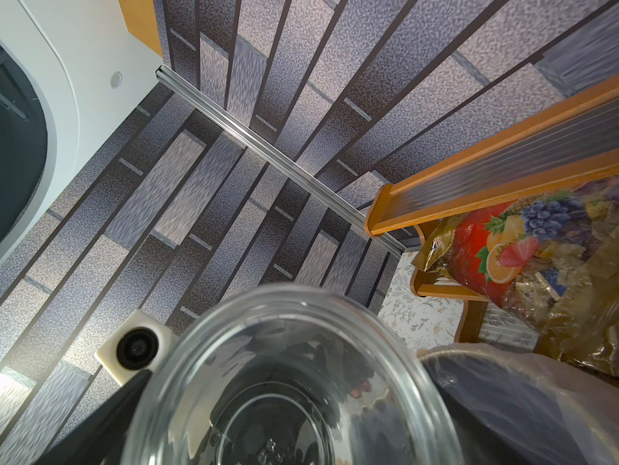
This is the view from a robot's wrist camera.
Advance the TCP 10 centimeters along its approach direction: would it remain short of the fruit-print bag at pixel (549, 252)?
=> Yes.
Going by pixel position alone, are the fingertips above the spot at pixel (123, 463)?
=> Yes.
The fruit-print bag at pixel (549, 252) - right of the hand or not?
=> Yes.
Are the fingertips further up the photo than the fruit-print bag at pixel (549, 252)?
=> No.
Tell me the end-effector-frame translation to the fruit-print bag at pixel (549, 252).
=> 30.0 centimeters right, then 5.6 centimeters down, then 18.7 centimeters forward.
